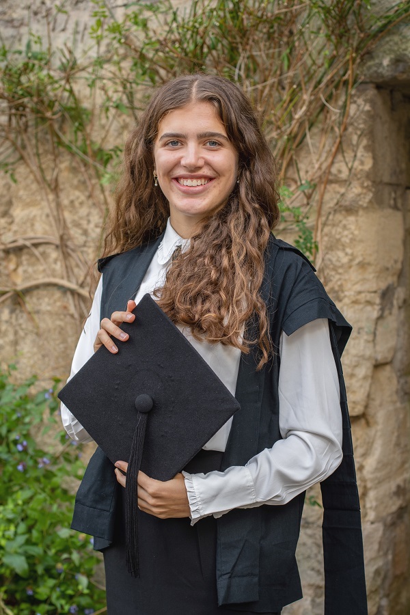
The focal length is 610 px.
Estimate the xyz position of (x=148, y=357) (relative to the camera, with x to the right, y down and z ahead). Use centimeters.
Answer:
(-12, 10, 128)

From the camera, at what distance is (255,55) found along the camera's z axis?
2.27 meters

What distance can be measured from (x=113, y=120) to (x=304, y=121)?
868mm

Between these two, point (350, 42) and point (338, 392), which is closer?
point (338, 392)

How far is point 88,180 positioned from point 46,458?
128 cm

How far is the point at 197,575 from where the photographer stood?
1313 millimetres

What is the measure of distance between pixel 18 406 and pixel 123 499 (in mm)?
1468

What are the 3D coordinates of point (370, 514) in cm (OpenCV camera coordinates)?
(62, 77, 227)

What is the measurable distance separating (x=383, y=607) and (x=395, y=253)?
1352mm

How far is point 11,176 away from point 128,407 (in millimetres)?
1890

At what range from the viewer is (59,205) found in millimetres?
2768

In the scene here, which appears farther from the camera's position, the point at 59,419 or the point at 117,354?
the point at 59,419

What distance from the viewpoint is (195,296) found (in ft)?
4.37

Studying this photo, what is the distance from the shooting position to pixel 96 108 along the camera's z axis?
8.79ft

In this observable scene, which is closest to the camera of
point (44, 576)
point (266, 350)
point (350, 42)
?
point (266, 350)

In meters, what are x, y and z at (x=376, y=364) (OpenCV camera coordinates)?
(0.64, 0.21, 2.25)

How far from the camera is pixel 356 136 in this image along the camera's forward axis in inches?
84.2

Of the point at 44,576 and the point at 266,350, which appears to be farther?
the point at 44,576

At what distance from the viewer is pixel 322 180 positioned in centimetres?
220

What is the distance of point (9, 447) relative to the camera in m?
2.80

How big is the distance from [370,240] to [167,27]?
1186mm

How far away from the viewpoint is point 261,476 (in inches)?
49.1

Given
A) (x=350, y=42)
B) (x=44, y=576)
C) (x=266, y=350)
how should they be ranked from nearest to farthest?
(x=266, y=350)
(x=350, y=42)
(x=44, y=576)
